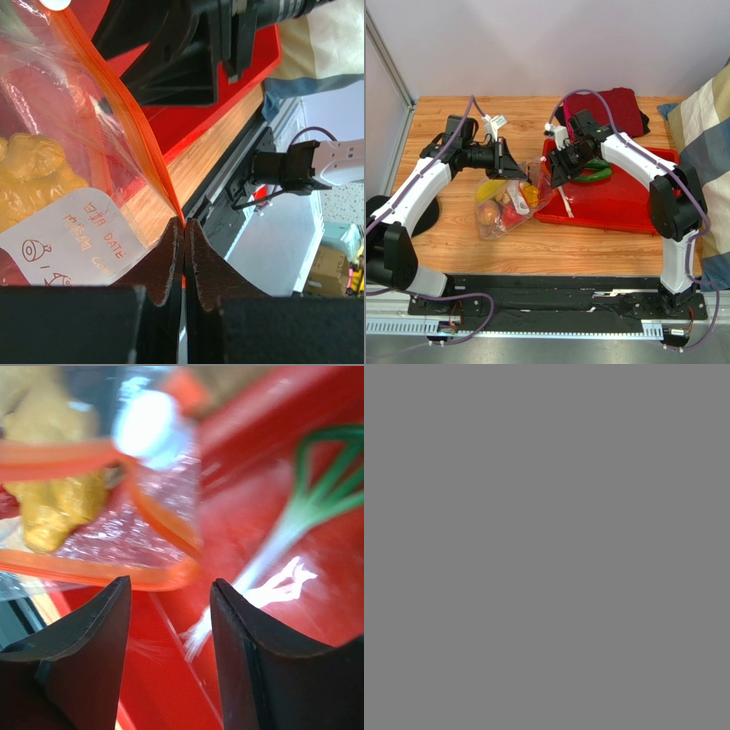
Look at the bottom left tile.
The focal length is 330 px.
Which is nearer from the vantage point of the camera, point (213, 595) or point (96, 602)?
point (96, 602)

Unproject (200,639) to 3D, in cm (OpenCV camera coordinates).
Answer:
(1.4, 7.1, 25.4)

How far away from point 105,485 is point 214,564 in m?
0.10

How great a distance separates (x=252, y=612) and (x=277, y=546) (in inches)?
4.20

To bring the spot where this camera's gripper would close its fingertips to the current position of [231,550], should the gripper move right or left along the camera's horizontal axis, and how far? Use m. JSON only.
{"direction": "right", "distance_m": 0.040}

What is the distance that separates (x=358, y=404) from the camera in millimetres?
170

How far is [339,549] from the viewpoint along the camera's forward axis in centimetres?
19.5

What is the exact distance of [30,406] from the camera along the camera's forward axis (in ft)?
0.51

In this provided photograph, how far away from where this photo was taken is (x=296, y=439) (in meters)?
0.19

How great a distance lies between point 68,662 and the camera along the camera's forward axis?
6.7 centimetres

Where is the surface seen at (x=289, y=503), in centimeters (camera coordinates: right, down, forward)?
(6.5, -2.7, 20.0)

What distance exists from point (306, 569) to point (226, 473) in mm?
78

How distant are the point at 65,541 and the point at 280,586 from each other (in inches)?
5.43

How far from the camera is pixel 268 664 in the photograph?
6.3 cm

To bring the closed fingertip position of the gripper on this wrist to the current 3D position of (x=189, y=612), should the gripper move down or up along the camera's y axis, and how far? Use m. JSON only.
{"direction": "down", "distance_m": 0.034}

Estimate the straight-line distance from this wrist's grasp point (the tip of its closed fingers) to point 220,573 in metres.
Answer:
0.09

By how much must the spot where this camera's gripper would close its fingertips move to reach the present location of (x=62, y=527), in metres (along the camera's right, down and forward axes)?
(-0.055, -0.028, 0.017)

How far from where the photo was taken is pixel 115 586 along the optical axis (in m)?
0.13

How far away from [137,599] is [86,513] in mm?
112

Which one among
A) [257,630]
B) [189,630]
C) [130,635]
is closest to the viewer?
[257,630]

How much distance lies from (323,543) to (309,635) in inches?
2.53

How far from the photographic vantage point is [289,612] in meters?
0.22

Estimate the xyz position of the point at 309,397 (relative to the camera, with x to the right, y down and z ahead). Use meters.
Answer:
(0.050, -0.059, 0.129)

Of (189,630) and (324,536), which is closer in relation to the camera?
(324,536)

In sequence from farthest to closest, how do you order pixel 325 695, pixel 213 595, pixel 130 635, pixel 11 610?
pixel 11 610, pixel 130 635, pixel 213 595, pixel 325 695

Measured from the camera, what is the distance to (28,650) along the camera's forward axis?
6.8 centimetres
